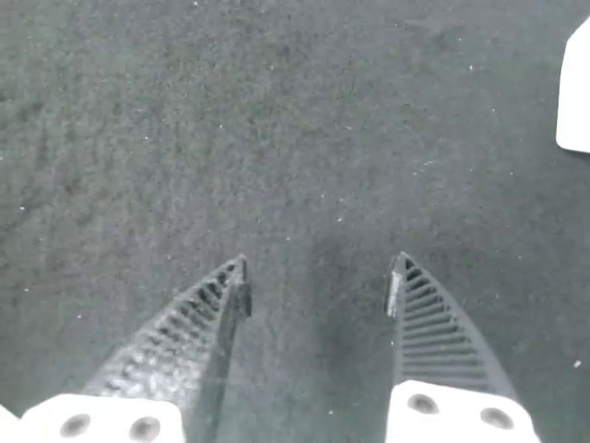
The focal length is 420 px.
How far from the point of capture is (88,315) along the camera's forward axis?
0.16 metres

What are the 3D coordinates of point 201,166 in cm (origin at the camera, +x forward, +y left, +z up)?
(17.1, 3.6, 2.0)

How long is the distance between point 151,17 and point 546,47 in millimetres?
171

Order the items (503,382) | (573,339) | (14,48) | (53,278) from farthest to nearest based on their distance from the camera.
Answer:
(14,48), (53,278), (573,339), (503,382)

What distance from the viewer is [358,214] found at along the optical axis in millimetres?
161

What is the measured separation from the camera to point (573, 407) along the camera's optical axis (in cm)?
13.8

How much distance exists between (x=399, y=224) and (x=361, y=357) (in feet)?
0.17

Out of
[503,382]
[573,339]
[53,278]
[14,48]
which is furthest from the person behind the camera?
[14,48]

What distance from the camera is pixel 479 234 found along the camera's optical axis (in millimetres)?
156

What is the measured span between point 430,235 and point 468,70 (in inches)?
2.87

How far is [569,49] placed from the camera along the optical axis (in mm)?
172

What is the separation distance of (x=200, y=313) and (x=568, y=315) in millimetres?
127

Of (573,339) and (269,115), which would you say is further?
(269,115)

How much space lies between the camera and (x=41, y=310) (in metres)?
0.16

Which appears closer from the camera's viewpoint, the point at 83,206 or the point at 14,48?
the point at 83,206

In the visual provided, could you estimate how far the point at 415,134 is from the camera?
16.8 centimetres

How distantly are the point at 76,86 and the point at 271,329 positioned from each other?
0.444 ft

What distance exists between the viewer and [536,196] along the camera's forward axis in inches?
6.22

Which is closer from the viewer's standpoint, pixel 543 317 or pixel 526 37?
pixel 543 317

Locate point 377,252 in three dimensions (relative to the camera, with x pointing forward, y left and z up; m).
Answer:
(0.157, -0.033, -0.014)

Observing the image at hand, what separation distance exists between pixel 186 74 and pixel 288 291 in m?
0.10

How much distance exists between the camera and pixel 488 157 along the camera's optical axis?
0.16 m

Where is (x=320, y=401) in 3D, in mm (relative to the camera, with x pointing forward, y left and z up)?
(145, -10, -64)
